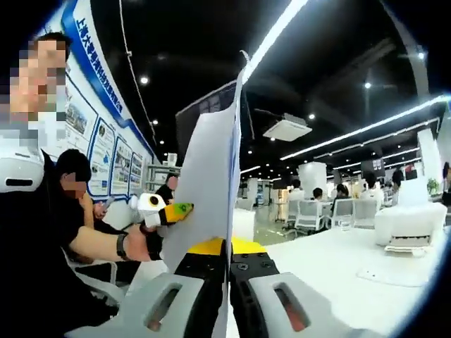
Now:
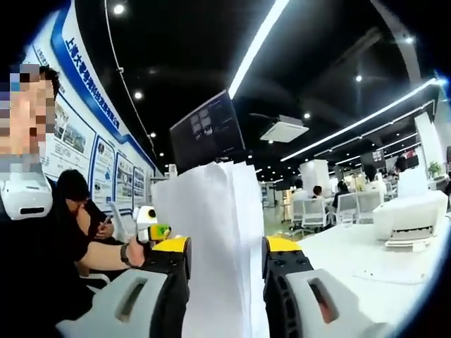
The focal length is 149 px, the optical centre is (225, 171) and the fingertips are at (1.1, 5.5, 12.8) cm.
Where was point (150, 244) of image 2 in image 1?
[158, 232]
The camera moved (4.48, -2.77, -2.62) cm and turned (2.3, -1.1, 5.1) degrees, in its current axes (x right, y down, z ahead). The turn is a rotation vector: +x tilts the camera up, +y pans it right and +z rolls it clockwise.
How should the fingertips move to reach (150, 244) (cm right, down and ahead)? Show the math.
Match in image 1: (158, 232)
Lens distortion: too large to triangulate
Depth by eye ≈ 25.4 cm
Right of the camera ≈ -15.7 cm
Down from the camera ≈ 15.3 cm
Offset = (right, down, depth) - fingertips = (-15.7, 15.3, 25.4) - (1.1, 5.5, 12.8) = (-16.8, 9.8, 12.6) cm
Between the fingers? no
